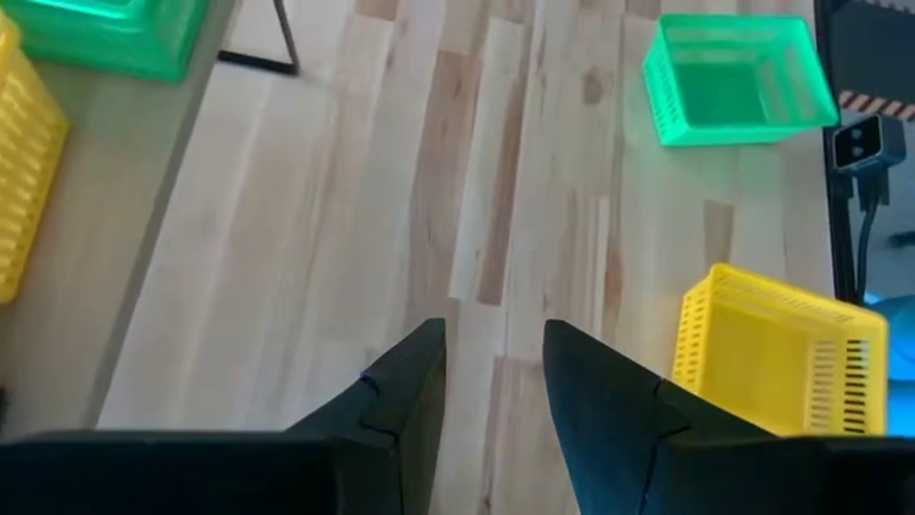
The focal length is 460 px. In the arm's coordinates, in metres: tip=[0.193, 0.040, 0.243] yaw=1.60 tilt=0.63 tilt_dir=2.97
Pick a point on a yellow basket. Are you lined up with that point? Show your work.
Yellow basket: pixel (779, 358)
Spot straight below the gripper: (429, 376)
Error right in the image ≈ 0.310 m
Error up in the image ≈ 0.013 m
Image right, in the arm's axes = (cos(yaw), sin(yaw)) = (cos(1.60), sin(1.60)) = (-0.029, 1.000)
Image up, in the arm's axes = (-sin(yaw), cos(yaw)) = (-1.000, -0.029)
Move = error right · image right + error up · image up = 0.310 · (-0.029, 1.000) + 0.013 · (-1.000, -0.029) = (-0.022, 0.310) m
Target = tip + move = (0.193, 0.040) + (-0.022, 0.310) = (0.171, 0.350) m
Length of the move = √((-0.022)² + 0.310²) = 0.311 m
Lined up (within 0.02 m)? 0.311 ≥ 0.02, so no
